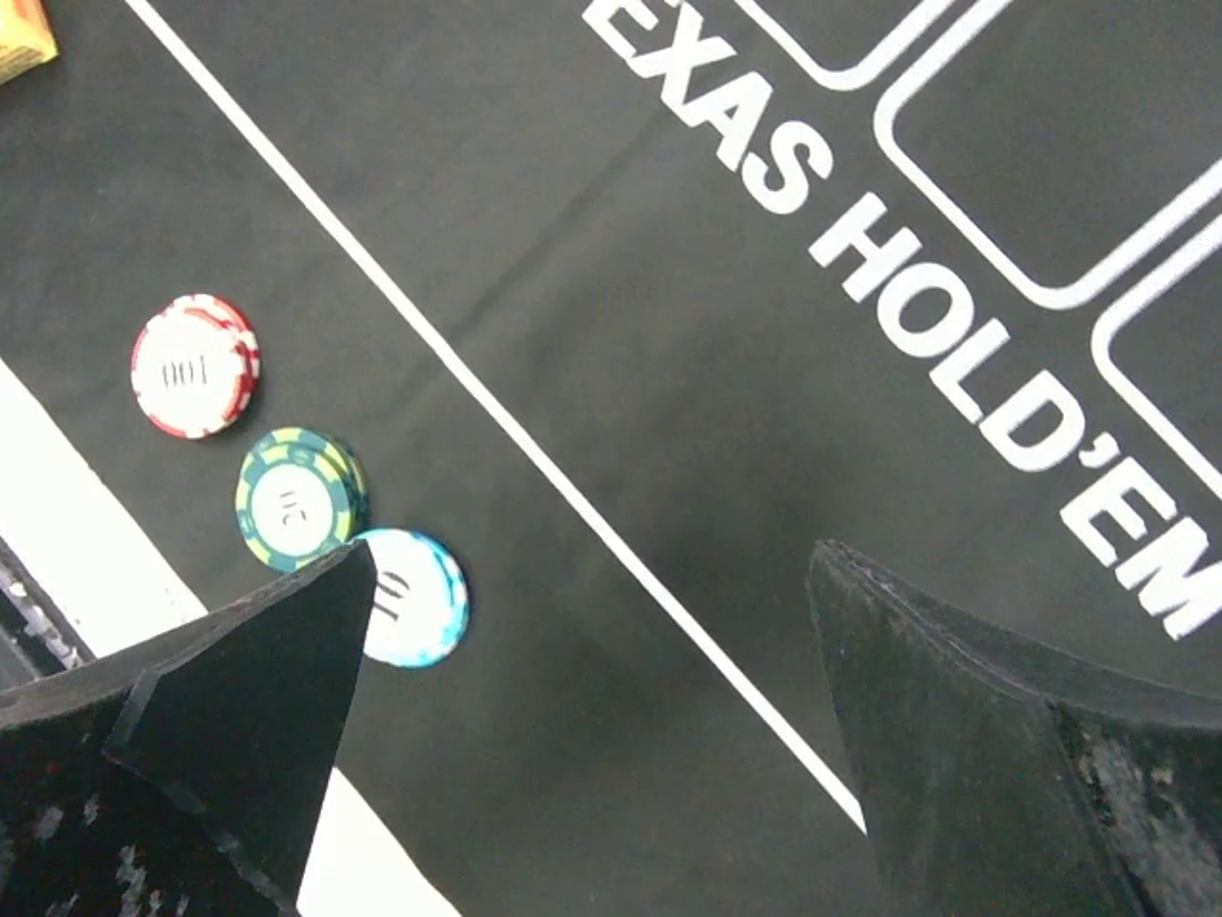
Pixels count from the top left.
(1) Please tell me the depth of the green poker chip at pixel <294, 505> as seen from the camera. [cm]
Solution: 22.8 centimeters
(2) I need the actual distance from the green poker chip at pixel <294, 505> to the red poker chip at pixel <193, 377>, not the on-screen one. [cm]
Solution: 5.2 centimeters
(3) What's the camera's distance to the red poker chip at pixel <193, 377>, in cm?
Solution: 23.1 centimeters
